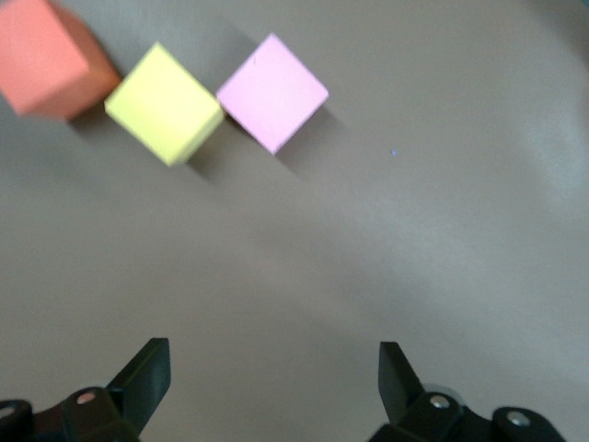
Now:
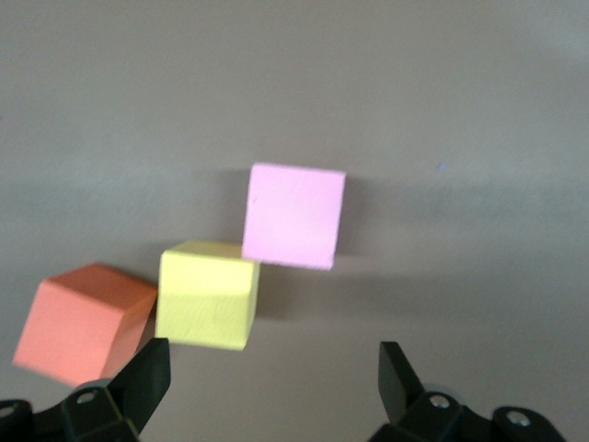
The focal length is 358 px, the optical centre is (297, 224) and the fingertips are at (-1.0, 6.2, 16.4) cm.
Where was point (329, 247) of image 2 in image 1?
[282, 138]
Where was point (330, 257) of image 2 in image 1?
[277, 147]
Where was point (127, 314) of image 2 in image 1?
[90, 72]
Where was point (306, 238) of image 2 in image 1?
[271, 119]
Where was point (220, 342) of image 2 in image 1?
[154, 147]
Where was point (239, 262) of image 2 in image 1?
[211, 99]
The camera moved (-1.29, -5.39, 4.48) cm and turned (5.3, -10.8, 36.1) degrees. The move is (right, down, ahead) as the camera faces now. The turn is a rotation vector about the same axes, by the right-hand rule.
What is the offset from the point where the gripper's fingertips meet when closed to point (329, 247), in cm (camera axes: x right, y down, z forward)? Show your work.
Match in image 1: (282, 138)
Lens distortion: small
Corrected for the turn = (282, 138) rotated by (-5.3, 10.8, -36.1) degrees = (308, 175)
Shift in y = 175 - 247 = -72 px
Pixels from centre = 175 - 224 = -49 px
Depth = (focal length * move down - pixels from centre * move ahead) / shift = (358 * (-5.39) - (-49) * 4.48) / (-72) = (-1929.62 - (-219.52)) / (-72) = -1710.1 / (-72) = 23.8 cm
Right of the camera = (x - centre x) * depth / focal length = (329 - 297) * 23.8 / 358 = 2.1 cm
Down from the camera = (y - centre y) * depth / focal length = (247 - 224) * 23.8 / 358 = 1.5 cm
Offset = (right, down, depth) - fingertips = (2.1, 1.5, 23.8) - (-1.0, 6.2, 16.4) = (3.1, -4.7, 7.4) cm
Would the fingertips close on that exact spot? no
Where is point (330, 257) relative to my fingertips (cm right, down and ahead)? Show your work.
Match in image 1: (277, 147)
Lens distortion: small
Corrected for the turn = (277, 147) rotated by (-5.3, 10.8, -36.1) degrees = (309, 185)
Shift in y = 185 - 257 = -72 px
Pixels from centre = 185 - 224 = -39 px
Depth = (focal length * move down - pixels from centre * move ahead) / shift = (358 * (-5.39) - (-39) * 4.48) / (-72) = (-1929.62 - (-174.72)) / (-72) = -1754.9 / (-72) = 24.4 cm
Right of the camera = (x - centre x) * depth / focal length = (330 - 297) * 24.4 / 358 = 2.2 cm
Down from the camera = (y - centre y) * depth / focal length = (257 - 224) * 24.4 / 358 = 2.2 cm
Offset = (right, down, depth) - fingertips = (2.2, 2.2, 24.4) - (-1.0, 6.2, 16.4) = (3.2, -4.0, 8.0) cm
Would the fingertips close on that exact spot? no
